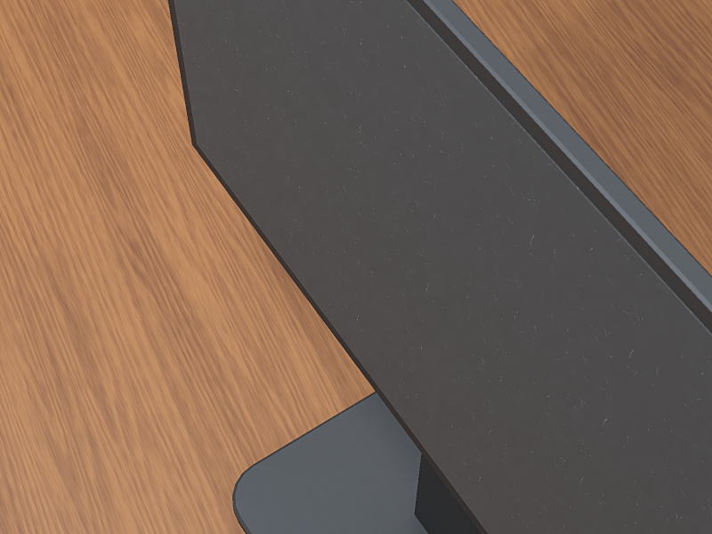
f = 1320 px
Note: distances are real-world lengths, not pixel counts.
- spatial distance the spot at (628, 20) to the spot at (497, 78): 648mm.
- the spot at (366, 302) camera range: 638mm.
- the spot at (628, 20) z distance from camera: 1021mm.
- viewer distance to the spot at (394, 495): 804mm.
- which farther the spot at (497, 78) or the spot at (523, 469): The spot at (523, 469).
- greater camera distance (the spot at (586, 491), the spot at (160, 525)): The spot at (160, 525).
